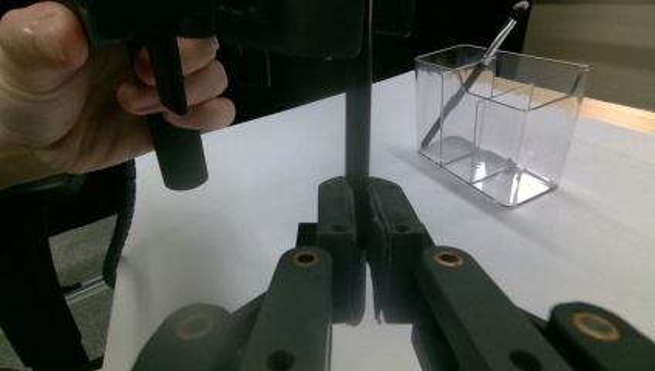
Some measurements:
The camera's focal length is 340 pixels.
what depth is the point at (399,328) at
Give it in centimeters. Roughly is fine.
20 centimeters
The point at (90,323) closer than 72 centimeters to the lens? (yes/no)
no
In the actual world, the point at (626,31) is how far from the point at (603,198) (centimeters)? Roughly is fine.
132 centimeters
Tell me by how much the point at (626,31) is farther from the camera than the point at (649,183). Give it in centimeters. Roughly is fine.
89 centimeters
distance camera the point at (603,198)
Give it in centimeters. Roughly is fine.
26 centimeters
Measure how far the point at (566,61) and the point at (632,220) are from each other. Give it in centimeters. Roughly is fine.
143 centimeters
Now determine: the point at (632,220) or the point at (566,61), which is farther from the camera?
the point at (566,61)
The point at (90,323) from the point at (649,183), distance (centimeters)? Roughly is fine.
150 centimeters
